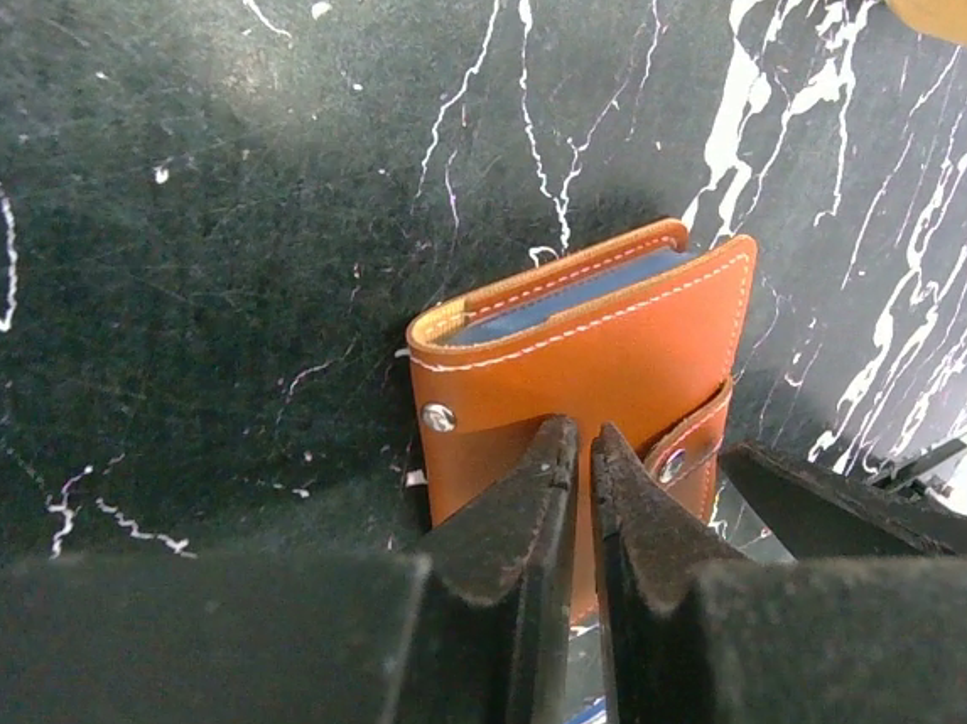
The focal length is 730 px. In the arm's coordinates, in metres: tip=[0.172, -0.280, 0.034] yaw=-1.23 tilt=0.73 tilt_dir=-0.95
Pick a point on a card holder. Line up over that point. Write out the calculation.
Card holder: pixel (596, 341)
Going straight down, the gripper lands at: (521, 381)
Offset right in the picture ≈ 0.005 m
Offset up in the picture ≈ 0.020 m
Picture right, in the arm's axes = (cos(yaw), sin(yaw)) = (cos(-1.23), sin(-1.23)) = (0.334, -0.942)
Picture up, in the arm's axes = (-sin(yaw), cos(yaw)) = (0.942, 0.334)
Move = offset right · picture right + offset up · picture up = 0.005 · (0.334, -0.942) + 0.020 · (0.942, 0.334) = (0.021, 0.002) m
Goal = tip + move = (0.172, -0.280) + (0.021, 0.002) = (0.193, -0.278) m
Distance to move = √(0.021² + 0.002²) = 0.021 m
Lined up before the move (within 0.02 m)? 0.021 ≥ 0.02, so no
